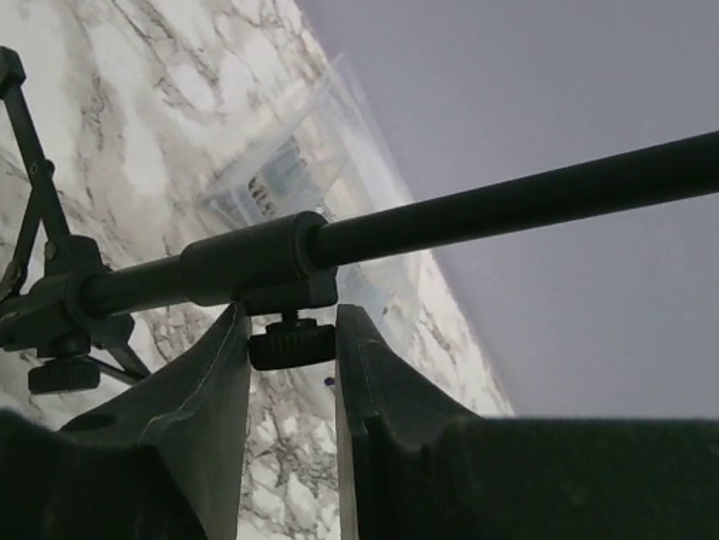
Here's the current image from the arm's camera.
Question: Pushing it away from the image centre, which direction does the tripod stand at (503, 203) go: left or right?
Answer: Right

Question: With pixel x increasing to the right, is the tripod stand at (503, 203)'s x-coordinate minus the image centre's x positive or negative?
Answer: Positive

